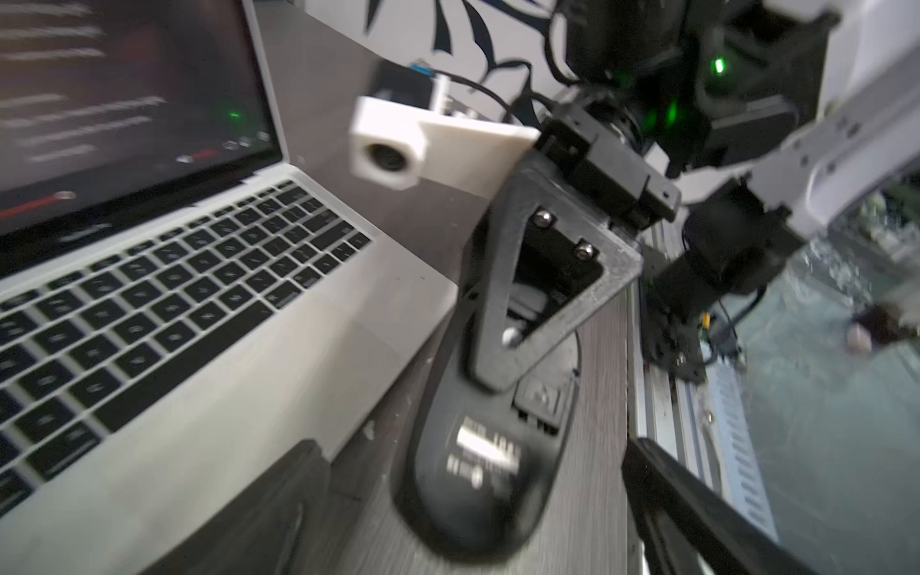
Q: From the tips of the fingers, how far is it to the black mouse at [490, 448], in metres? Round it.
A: Around 0.01 m to the black mouse at [490, 448].
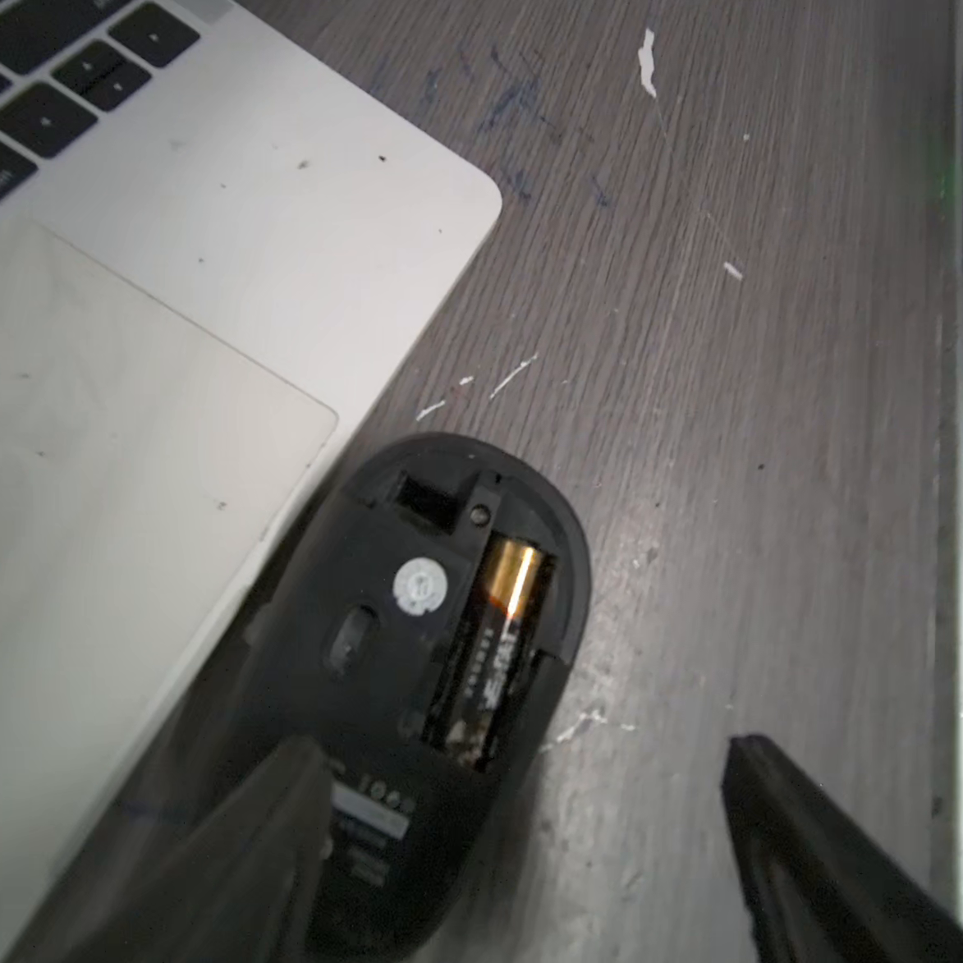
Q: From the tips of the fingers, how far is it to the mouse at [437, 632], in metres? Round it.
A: Around 0.03 m to the mouse at [437, 632].
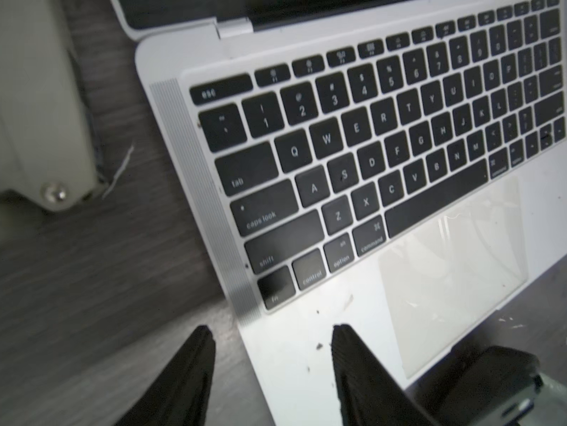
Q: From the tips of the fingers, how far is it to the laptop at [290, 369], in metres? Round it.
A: Around 0.04 m to the laptop at [290, 369].
